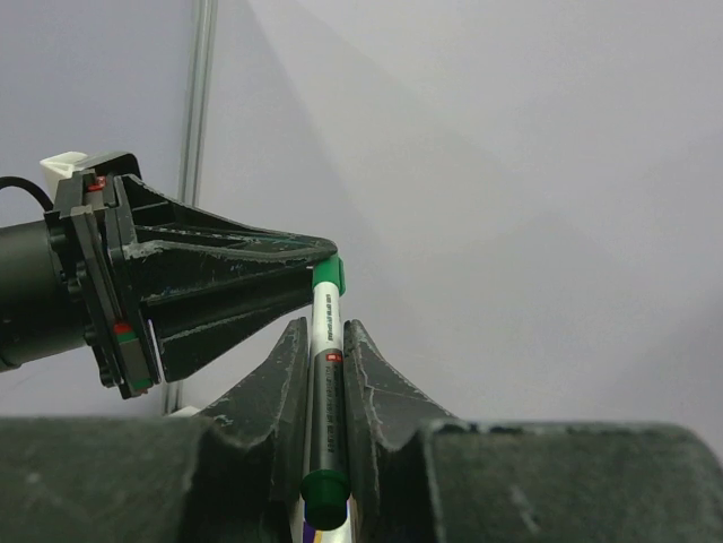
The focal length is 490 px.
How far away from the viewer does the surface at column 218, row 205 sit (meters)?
About 0.932 m.
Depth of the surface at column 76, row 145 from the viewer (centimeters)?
I'd say 70.8 cm.
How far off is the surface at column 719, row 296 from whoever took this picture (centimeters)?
Looks like 66.1 cm.
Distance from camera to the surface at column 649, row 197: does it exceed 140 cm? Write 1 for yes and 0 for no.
0
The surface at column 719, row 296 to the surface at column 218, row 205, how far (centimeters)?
Roughly 80.7 cm.
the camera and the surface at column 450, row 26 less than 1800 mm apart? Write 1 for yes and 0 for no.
1
